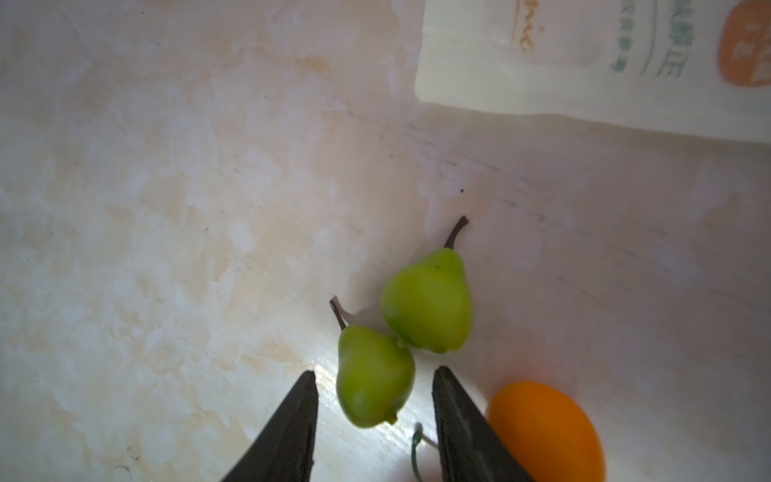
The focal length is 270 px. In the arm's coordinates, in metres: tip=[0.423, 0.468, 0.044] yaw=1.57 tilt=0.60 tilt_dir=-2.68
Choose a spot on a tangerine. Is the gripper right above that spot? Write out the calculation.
Tangerine: at (546, 429)
Where the gripper would land: (372, 383)
Offset right in the image ≈ 0.053 m
Offset up in the image ≈ -0.005 m
Image right, in the arm's axes = (cos(yaw), sin(yaw)) = (cos(1.57), sin(1.57)) = (0.001, 1.000)
Image up, in the arm's axes = (-sin(yaw), cos(yaw)) = (-1.000, 0.001)
Move = offset right × image right + offset up × image up = 0.053 × (0.001, 1.000) + (-0.005) × (-1.000, 0.001) = (0.005, 0.053) m
New position = tip + move = (0.423, 0.468) + (0.005, 0.053) = (0.428, 0.521) m
Length of the move = √(0.005² + 0.053²) = 0.053 m
Lined up (within 0.02 m)? 0.053 ≥ 0.02, so no
